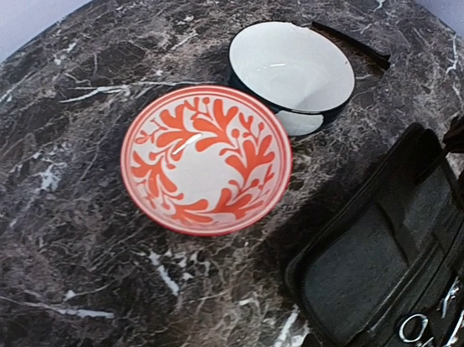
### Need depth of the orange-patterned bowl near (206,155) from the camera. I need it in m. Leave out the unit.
0.234

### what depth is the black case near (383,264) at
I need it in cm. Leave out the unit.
19.5

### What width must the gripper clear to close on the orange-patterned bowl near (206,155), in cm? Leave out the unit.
11.4

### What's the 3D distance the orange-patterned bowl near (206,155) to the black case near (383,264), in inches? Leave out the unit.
6.8

